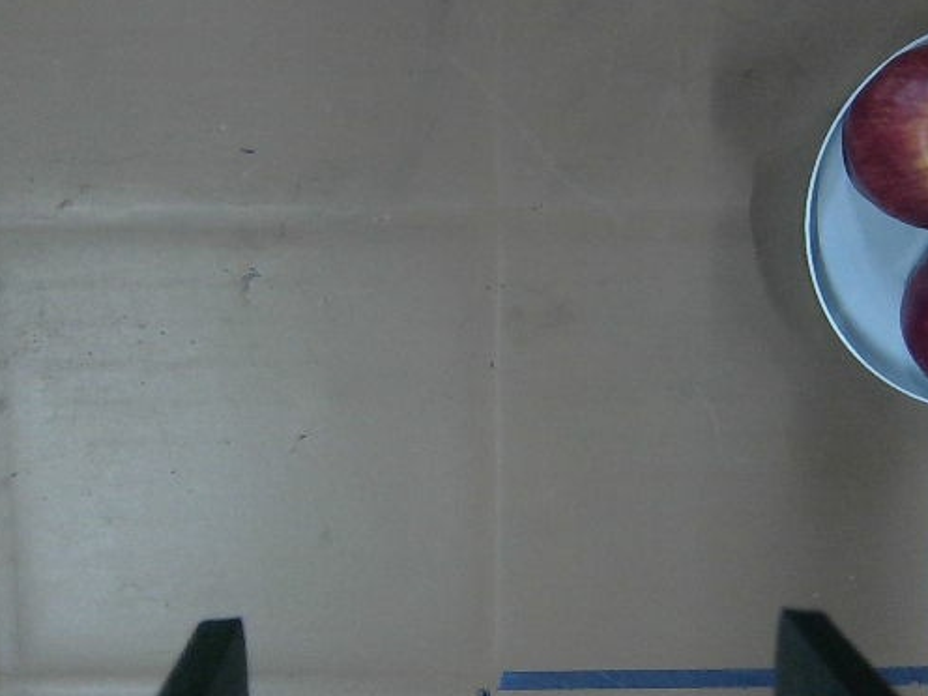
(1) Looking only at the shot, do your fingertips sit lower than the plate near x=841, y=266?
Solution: yes
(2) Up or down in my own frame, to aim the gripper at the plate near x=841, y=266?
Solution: up
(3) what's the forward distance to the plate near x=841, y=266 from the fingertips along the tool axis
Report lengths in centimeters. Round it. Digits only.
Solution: 26
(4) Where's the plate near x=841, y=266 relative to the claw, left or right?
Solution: right
